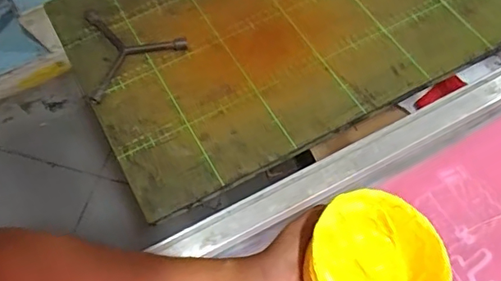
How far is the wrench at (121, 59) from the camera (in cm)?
71.2
